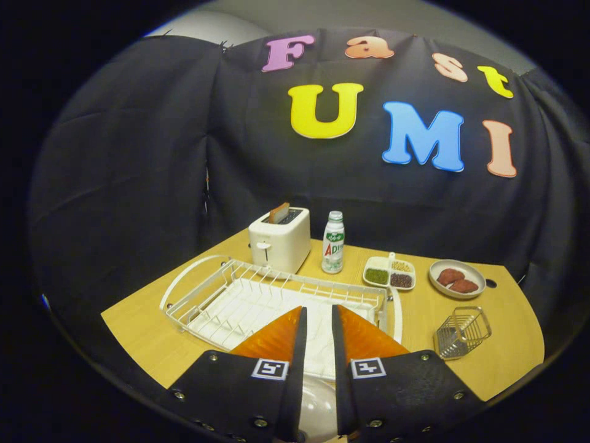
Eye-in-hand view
what is distance of point [387, 185] to the camera
Measure in cm. Tell me briefly.
Roughly 72.1cm from the viewpoint.
the depth at point [306, 292]? Measure in cm. Answer in a sentence.
It's 45.5cm away.
depth of point [347, 191]
Measure in cm. Answer in a sentence.
It's 78.3cm away.
If I'm looking through this camera, how far away is point [271, 92]? Measure in cm. Answer in a sentence.
I'd say 76.4cm.
Let me know the depth of point [407, 135]. Measure in cm. Answer in a sentence.
Its depth is about 63.9cm.
In terms of depth, which comes first from the camera: point [447, 235] or point [258, 290]? Answer in a sentence.
It's point [258, 290].
What is the direct line distance between point [306, 292] and point [258, 290]? Measure in cm. Tell me briefly.
Best guess: 11.7cm.
How far would I have to move to get from point [407, 135] to point [447, 235] in a straight line? Measure in cm. Tell me briefly.
Just about 50.8cm.
